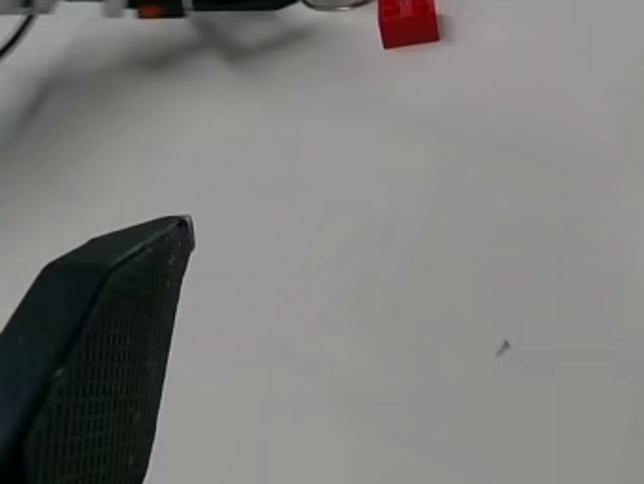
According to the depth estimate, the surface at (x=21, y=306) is 74 millimeters from the camera.
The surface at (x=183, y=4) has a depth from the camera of 397 millimeters.
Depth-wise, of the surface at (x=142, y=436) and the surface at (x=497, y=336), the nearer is the surface at (x=142, y=436).
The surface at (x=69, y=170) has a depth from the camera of 374 millimeters.
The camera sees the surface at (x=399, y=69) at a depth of 376 millimeters.
